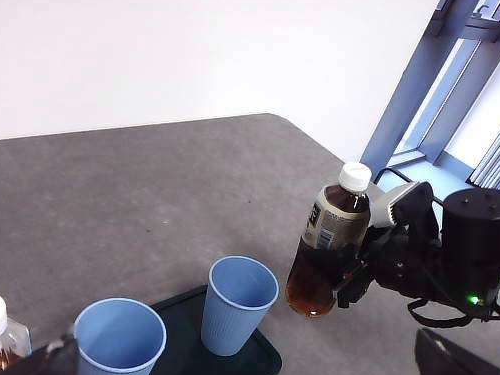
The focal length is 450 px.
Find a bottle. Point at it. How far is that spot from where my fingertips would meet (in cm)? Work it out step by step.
Where the fingertips would meet: at (252, 344), depth: about 12.3 cm
Bottle: at (333, 235), depth: about 52.5 cm
Ahead = object depth - fingertip depth = 52.5 - 12.3 = 40.2 cm
Right of the fingertips: about 9.7 cm
Down from the fingertips: about -3.0 cm
Straight-line distance = sqrt(ahead^2 + right^2 + down^2) = sqrt(40.2^2 + 9.7^2 + (-3.0)^2) = 41.5 cm
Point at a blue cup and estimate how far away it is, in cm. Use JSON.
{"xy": [119, 332], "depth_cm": 46.3}
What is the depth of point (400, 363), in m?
0.664
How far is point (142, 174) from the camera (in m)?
0.827
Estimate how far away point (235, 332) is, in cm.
53.3
